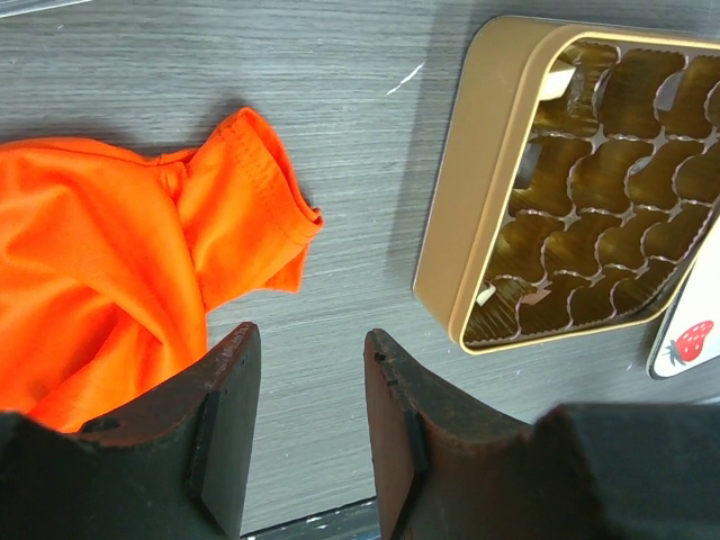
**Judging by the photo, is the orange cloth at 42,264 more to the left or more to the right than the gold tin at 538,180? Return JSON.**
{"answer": "left"}

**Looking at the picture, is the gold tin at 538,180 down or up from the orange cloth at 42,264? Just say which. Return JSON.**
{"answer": "up"}

